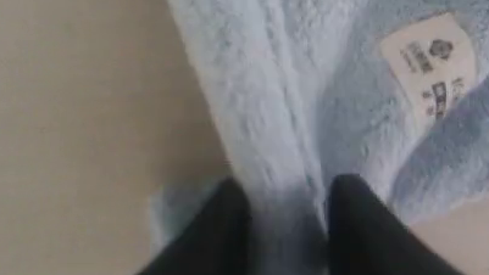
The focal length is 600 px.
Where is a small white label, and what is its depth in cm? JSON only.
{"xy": [431, 56], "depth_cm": 15.9}
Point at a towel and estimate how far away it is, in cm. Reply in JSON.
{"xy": [428, 10], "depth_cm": 16.1}
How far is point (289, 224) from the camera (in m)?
0.121
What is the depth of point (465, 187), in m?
0.174
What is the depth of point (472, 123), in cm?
17.1
